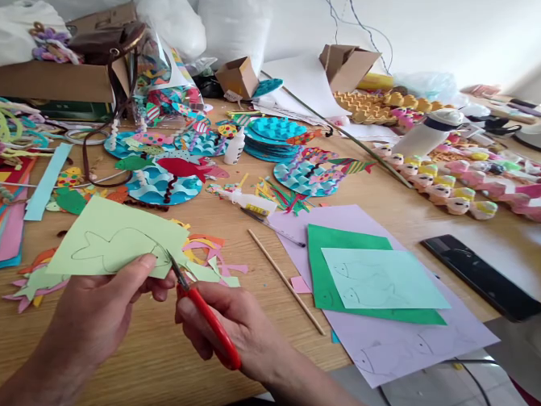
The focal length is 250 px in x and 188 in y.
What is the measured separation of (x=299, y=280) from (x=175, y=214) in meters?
0.226

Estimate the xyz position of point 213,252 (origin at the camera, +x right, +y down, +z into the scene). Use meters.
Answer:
(-0.086, 0.096, 0.374)

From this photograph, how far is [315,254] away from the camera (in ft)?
1.414

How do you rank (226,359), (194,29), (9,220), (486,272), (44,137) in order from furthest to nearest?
(194,29) → (486,272) → (44,137) → (9,220) → (226,359)

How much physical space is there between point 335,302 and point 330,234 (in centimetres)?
14.0

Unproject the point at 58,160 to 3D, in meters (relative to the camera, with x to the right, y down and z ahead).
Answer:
(-0.394, -0.103, 0.394)

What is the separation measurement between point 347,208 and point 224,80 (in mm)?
642

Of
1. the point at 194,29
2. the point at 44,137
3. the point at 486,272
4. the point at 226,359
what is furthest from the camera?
the point at 194,29

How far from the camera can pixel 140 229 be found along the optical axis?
191 millimetres

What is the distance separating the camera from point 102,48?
1.216 ft

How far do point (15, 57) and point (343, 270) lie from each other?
0.706m

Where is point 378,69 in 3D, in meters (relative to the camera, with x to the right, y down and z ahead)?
(0.547, -0.916, 1.359)

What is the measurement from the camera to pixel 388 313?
1.284 ft

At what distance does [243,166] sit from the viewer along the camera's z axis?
0.560m

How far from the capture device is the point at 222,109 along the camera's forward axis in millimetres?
765

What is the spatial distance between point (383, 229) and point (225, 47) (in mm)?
895

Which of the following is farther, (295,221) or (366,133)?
(366,133)

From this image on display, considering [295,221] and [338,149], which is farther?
[338,149]

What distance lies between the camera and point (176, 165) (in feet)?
1.184

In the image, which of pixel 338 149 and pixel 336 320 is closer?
pixel 336 320

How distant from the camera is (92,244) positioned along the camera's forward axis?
169 mm

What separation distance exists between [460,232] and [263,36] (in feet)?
3.101

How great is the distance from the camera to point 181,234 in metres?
0.208
